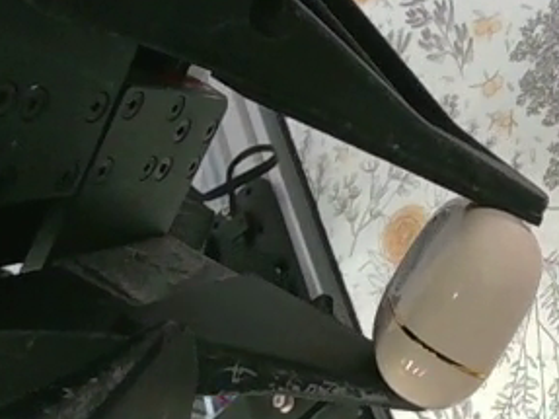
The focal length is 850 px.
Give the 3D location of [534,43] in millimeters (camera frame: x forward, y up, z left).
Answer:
(492, 100, -153)

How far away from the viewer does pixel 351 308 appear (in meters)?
0.534

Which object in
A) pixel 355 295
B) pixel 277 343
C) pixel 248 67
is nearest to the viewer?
pixel 248 67

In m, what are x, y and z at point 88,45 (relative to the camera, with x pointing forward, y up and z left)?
(0.153, 0.028, 0.032)

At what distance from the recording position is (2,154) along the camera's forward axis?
14.8cm

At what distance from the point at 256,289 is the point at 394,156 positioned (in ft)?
0.192

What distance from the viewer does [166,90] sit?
18.2cm

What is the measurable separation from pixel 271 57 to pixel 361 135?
0.024 m

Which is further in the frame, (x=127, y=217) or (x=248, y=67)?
(x=127, y=217)

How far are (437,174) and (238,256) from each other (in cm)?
40.0

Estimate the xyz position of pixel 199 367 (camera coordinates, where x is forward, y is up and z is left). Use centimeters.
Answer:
(15.8, -2.9, 1.4)

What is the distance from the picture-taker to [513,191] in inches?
6.80

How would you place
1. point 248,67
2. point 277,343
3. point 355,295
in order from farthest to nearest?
1. point 355,295
2. point 277,343
3. point 248,67

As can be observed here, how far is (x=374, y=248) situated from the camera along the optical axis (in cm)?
53.7

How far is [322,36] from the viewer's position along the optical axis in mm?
149

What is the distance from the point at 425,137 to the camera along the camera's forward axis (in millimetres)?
163

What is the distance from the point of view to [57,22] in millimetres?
143

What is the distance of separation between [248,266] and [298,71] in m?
0.415

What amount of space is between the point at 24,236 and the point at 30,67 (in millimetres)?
44

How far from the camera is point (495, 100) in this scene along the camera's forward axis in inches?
19.68

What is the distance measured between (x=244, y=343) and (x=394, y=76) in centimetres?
6.6

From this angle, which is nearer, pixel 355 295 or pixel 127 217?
pixel 127 217
